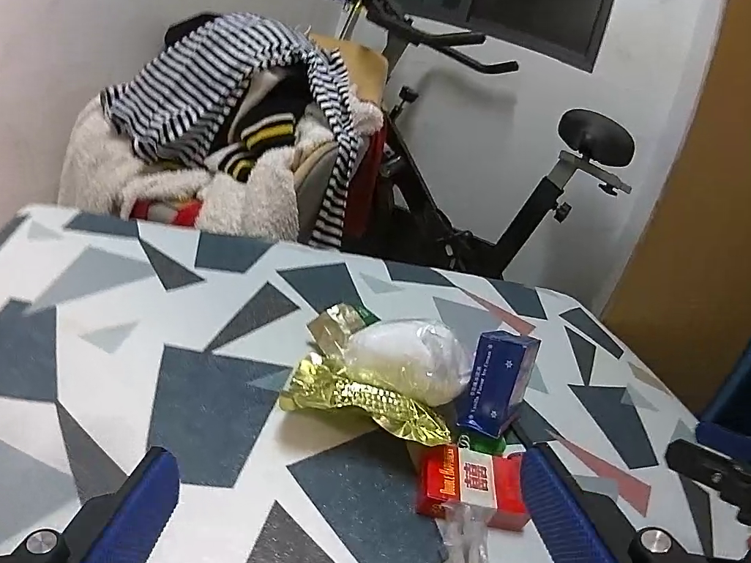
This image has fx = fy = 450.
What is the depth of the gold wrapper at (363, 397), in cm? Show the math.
Real size ≈ 12.7 cm
Edge pixels: (289, 378), (440, 417)
Size in the image = sqrt((440 - 289)^2 + (417 - 378)^2) = 156 px
Depth = focal length * real size / size in the image = 450 * 12.7 / 156 = 36.6 cm
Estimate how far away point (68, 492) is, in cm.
23.6
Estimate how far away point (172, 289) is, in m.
0.460
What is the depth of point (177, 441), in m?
0.302
